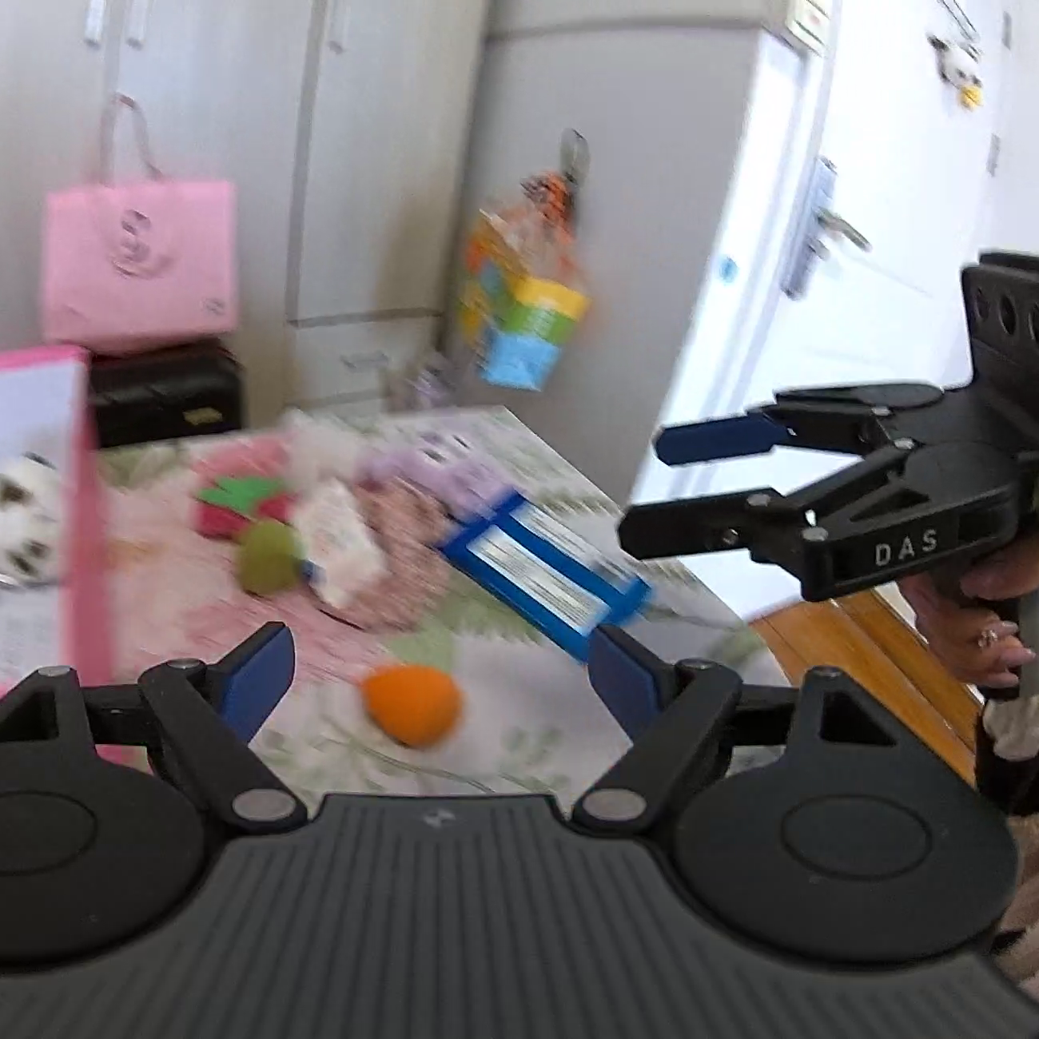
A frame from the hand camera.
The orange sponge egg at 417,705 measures 5 centimeters across.
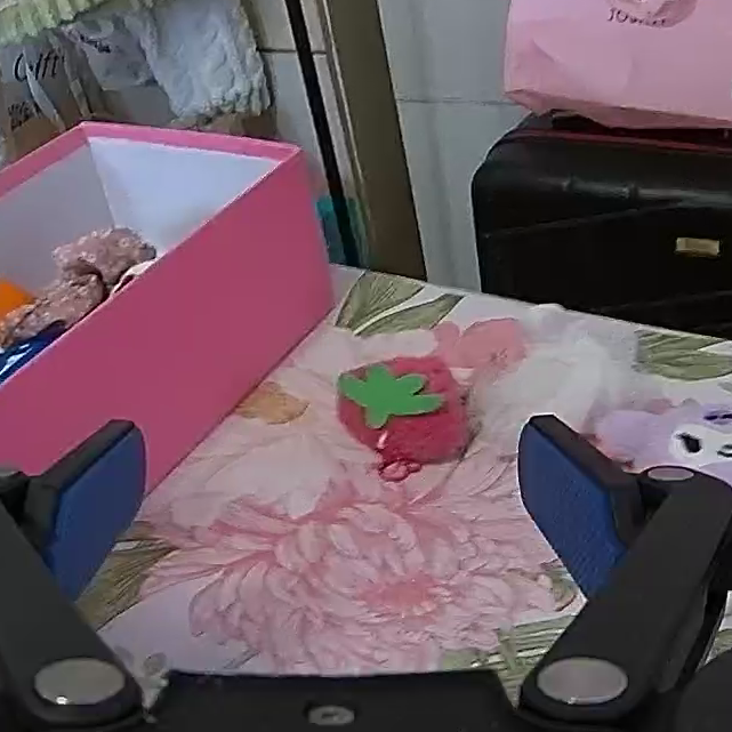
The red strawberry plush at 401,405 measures 6 centimeters across.
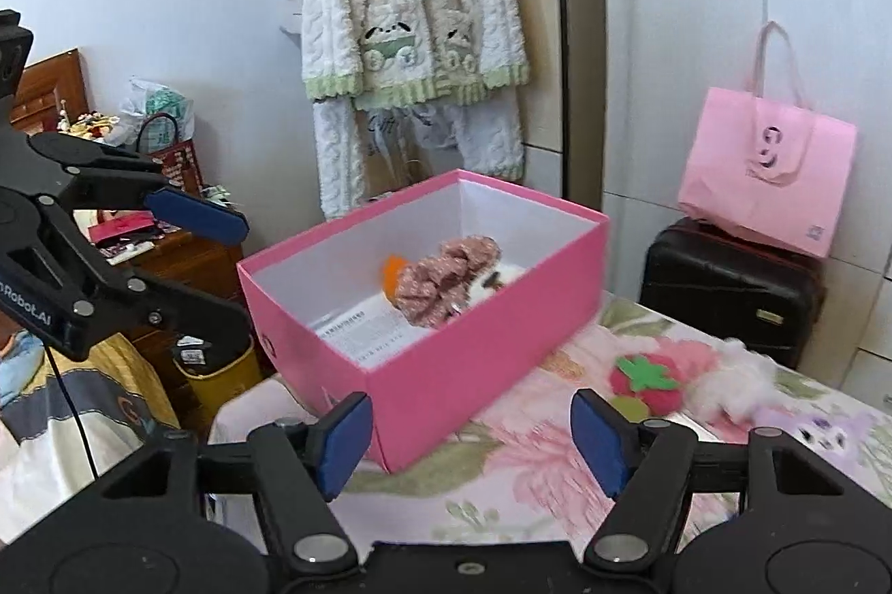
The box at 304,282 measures 32 centimeters across.
